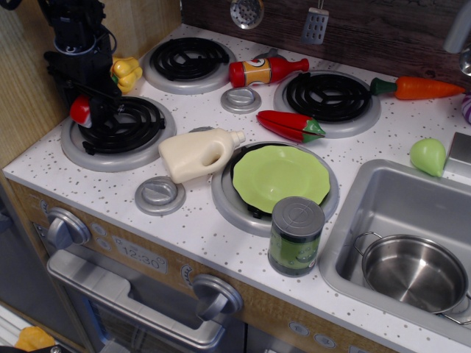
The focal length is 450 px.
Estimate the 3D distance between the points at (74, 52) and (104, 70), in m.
0.056
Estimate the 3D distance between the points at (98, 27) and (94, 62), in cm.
4.1
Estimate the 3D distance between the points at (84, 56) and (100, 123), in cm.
9.1
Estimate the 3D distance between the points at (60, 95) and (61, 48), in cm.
8.6
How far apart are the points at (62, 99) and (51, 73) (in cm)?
3.3
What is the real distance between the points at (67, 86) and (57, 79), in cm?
1.7
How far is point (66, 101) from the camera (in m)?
0.517
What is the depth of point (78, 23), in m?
0.405
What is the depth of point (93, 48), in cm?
43.8
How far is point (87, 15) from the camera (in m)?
0.398
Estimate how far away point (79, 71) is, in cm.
45.2
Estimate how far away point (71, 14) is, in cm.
41.0
